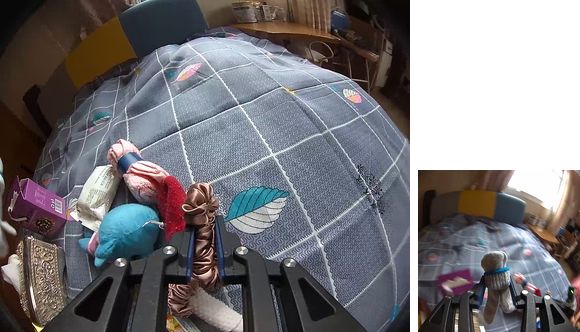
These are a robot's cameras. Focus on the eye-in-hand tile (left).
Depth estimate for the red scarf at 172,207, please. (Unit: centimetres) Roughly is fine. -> Approximately 15 centimetres.
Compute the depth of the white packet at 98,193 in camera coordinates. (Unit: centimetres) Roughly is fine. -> I'd say 20 centimetres.
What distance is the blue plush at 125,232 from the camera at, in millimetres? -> The camera is 123 millimetres from the blue plush at 125,232.
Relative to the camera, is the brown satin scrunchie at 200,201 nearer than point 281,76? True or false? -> true
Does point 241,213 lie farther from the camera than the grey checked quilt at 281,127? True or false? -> false
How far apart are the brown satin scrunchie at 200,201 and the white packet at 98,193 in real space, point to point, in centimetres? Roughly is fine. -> My estimate is 18 centimetres.
